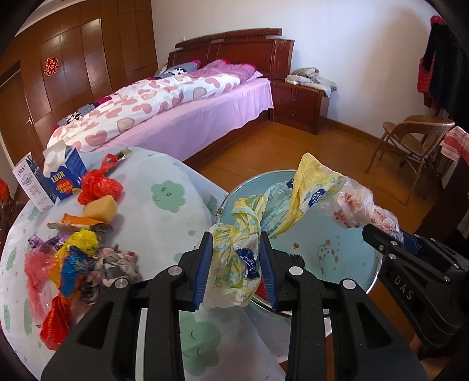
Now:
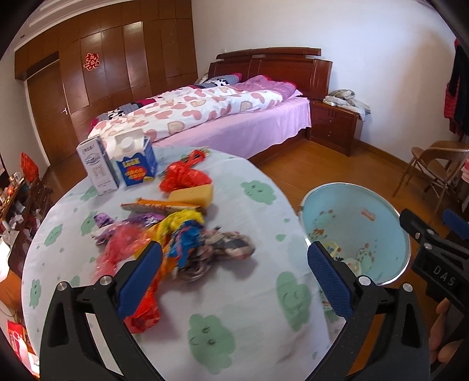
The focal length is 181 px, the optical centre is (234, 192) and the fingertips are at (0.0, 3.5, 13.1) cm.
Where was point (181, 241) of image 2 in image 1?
[64, 270]
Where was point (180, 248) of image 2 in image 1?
[63, 277]
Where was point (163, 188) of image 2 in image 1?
[80, 201]
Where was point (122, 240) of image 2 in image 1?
[32, 268]
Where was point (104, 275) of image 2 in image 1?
[30, 300]
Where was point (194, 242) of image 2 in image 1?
[75, 270]
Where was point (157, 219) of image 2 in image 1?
[64, 240]
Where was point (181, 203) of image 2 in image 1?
[87, 219]
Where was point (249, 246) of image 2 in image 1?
[127, 275]
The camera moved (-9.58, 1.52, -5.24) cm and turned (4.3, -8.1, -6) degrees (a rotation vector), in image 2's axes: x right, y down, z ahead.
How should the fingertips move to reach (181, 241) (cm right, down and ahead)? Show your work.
Match in image 1: (64, 270)
Lens distortion: too large to triangulate
Estimated depth ≈ 16.5 cm
Right of the camera ≈ -5.1 cm
Down from the camera ≈ 4.7 cm
Offset = (right, down, depth) - fingertips = (-5.1, 4.7, 16.5) - (0.0, 3.5, 13.1) = (-5.1, 1.2, 3.4) cm
If I closed now, would that point be between the fingertips? no
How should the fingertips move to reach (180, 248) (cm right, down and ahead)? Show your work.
Match in image 1: (63, 277)
Lens distortion: too large to triangulate
Estimated depth ≈ 16.1 cm
Right of the camera ≈ -5.2 cm
Down from the camera ≈ 5.3 cm
Offset = (right, down, depth) - fingertips = (-5.2, 5.3, 16.1) - (0.0, 3.5, 13.1) = (-5.2, 1.8, 3.0) cm
If I closed now, would that point be between the fingertips? no
